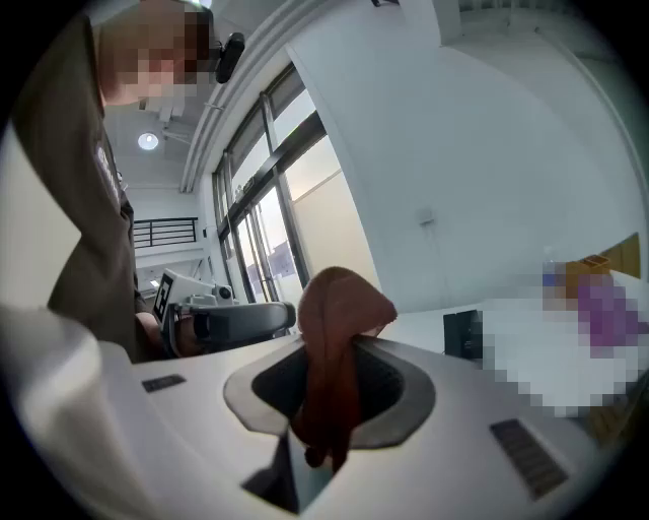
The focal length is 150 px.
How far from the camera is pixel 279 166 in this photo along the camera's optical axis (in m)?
1.69

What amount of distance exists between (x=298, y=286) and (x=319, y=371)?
173.6 cm

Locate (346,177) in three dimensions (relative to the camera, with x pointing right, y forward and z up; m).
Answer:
(0.126, 0.953, 0.547)

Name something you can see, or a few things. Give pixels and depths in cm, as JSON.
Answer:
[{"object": "cloth", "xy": [335, 335], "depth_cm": 9.1}]

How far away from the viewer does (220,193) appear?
293.2 cm

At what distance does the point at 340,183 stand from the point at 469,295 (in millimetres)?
1313

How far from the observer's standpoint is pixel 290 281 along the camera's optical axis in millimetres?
1836

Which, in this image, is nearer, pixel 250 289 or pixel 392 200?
pixel 392 200

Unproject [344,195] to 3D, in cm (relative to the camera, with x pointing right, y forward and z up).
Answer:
(15.4, 133.9, 57.9)

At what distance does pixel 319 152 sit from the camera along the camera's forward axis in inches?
57.15

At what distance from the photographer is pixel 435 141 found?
2.018 feet

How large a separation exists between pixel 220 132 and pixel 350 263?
378.1 centimetres

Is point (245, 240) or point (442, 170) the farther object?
point (245, 240)

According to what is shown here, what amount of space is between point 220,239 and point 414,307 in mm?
3680

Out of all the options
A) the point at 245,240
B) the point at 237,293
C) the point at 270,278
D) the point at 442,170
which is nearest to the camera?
the point at 442,170

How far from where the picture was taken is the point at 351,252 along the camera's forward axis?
4.467 feet

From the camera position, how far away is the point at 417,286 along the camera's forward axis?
2.612 feet

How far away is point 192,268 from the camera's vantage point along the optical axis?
11.191 ft
